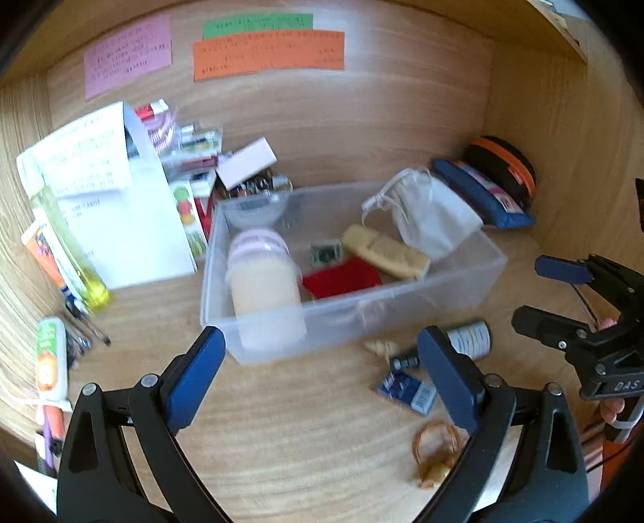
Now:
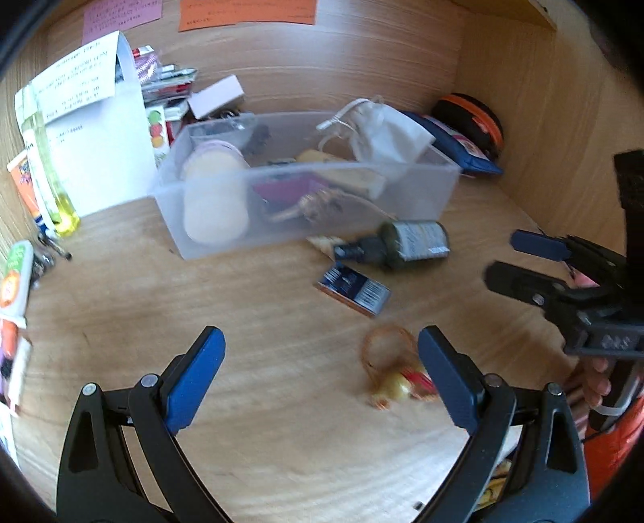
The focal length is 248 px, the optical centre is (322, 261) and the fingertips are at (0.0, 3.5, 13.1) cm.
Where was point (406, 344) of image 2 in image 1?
[450, 437]
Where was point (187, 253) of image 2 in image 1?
[244, 359]
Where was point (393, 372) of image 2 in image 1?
[439, 462]
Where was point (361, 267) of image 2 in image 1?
[415, 372]
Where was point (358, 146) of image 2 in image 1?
[405, 226]
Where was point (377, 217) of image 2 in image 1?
[428, 312]
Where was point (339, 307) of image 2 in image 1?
[394, 410]
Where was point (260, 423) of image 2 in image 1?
[332, 508]
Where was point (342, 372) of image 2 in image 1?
[398, 464]
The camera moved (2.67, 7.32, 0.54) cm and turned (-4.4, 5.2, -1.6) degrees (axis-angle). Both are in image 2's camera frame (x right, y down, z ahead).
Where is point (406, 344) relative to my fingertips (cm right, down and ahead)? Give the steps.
Match in image 1: (450, 437)
Lens distortion: too large to triangulate
Depth by eye ~ 15.6 cm
Right of the camera ~ 5.8 cm
Down from the camera ~ 5.7 cm
From the fingertips = (right, down, depth) - fingertips = (5.8, 5.7, 15.6) - (0.0, 3.5, 13.1) = (5.8, 2.2, 2.5) cm
Between the fingers? no
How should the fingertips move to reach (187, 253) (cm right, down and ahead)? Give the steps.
Match in image 1: (244, 359)
Lens distortion: too large to triangulate
Depth by eye ~ 18.4 cm
Right of the camera ~ -11.1 cm
Down from the camera ~ -0.6 cm
From the fingertips = (right, down, depth) - fingertips = (-11.1, -0.6, 18.4) - (0.0, 3.5, 13.1) = (-11.1, -4.1, 5.3) cm
Between the fingers? no
